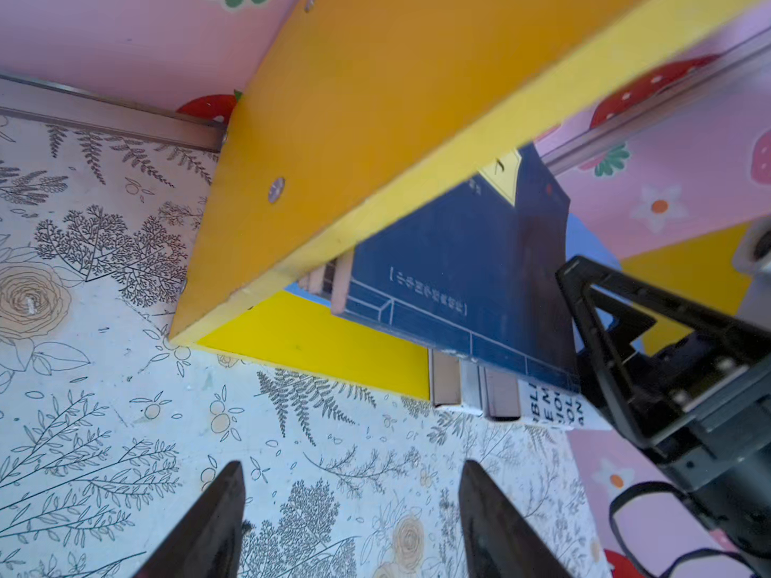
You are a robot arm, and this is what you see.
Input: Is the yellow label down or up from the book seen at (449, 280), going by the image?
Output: up
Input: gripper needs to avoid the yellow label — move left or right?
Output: left
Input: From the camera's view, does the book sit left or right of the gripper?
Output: right
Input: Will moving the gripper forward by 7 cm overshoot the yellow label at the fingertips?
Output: no
